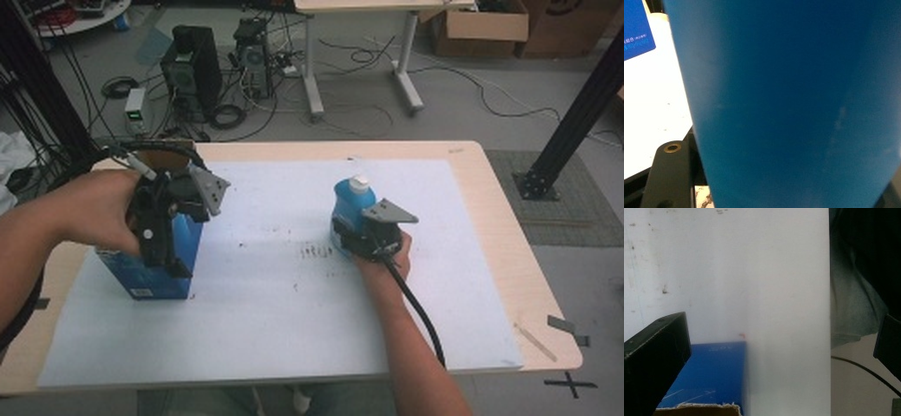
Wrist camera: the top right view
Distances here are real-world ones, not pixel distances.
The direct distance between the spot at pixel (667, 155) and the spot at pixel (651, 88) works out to 19.5 cm.
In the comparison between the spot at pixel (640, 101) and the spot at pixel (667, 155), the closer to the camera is the spot at pixel (667, 155).
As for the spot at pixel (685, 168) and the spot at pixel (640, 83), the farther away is the spot at pixel (640, 83).
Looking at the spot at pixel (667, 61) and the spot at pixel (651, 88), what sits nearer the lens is the spot at pixel (651, 88).
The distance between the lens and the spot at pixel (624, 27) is 27.0 cm.
